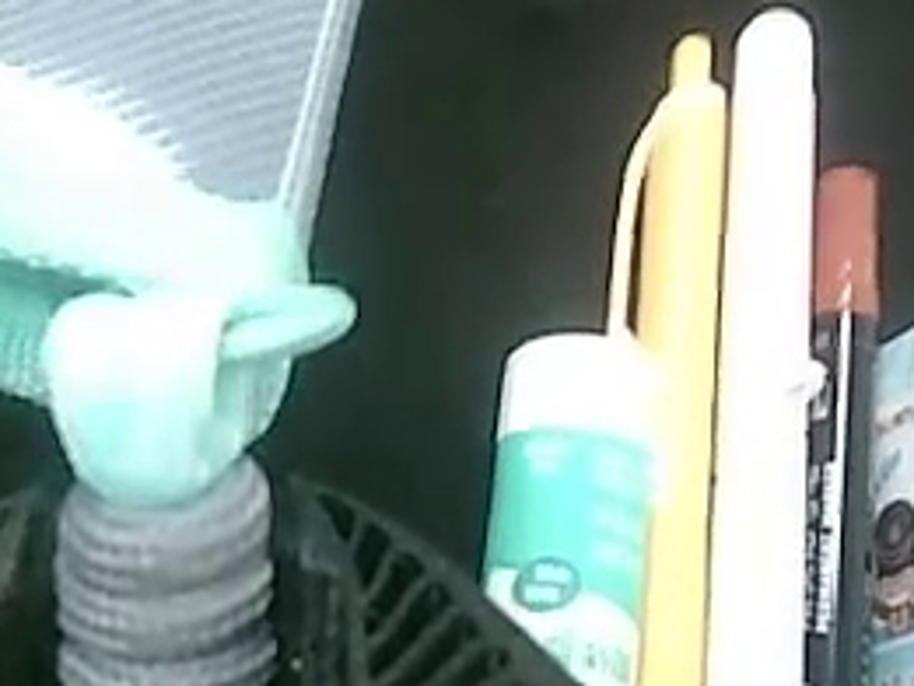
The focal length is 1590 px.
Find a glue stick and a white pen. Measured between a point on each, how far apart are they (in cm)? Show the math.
Glue stick: at (579, 505), depth ≈ 19.1 cm
White pen: at (765, 418), depth ≈ 21.5 cm
Gap in the image plane ≈ 3.1 cm
Depth gap = 21.5 - 19.1 = 2.4 cm
Distance = sqrt(gap in the image plane^2 + depth gap^2) = sqrt(3.1^2 + 2.4^2) = 3.9 cm
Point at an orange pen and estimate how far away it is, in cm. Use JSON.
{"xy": [681, 383], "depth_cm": 21.6}
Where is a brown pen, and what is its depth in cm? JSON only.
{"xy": [845, 526], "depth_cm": 21.3}
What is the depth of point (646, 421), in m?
0.203
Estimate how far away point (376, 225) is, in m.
0.223
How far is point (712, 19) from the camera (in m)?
0.255
